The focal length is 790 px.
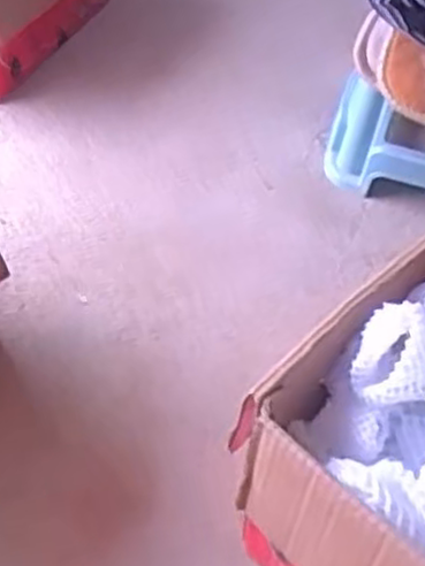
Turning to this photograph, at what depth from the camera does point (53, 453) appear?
88.5 cm

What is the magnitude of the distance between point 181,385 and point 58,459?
159 mm

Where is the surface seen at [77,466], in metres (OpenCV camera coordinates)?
(-0.147, 0.196, 0.878)

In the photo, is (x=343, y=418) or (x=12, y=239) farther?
(x=12, y=239)

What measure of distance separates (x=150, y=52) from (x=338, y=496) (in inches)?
38.98

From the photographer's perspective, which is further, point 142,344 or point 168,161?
point 168,161

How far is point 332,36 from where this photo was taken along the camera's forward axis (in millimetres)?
1397

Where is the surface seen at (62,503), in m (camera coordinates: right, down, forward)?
(-0.160, 0.232, 0.867)

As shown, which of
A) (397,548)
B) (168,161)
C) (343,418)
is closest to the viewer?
(397,548)

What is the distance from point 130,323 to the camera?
0.975m

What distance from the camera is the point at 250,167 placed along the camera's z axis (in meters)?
1.157

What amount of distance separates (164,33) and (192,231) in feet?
1.826

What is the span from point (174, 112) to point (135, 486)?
639 millimetres

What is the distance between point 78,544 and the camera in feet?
2.791

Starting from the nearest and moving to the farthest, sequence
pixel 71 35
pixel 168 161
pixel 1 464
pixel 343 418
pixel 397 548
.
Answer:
1. pixel 397 548
2. pixel 343 418
3. pixel 1 464
4. pixel 168 161
5. pixel 71 35

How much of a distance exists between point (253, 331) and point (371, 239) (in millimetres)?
231

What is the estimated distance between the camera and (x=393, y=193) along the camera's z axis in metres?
1.103

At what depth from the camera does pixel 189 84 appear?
4.382 feet

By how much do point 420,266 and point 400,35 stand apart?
327 mm

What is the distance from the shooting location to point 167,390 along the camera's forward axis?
0.927 m

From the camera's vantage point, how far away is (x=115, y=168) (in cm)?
114.6

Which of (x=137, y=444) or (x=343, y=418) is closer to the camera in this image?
(x=343, y=418)

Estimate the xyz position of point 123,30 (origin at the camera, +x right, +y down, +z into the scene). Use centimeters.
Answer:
(-16.0, -46.2, 139.9)
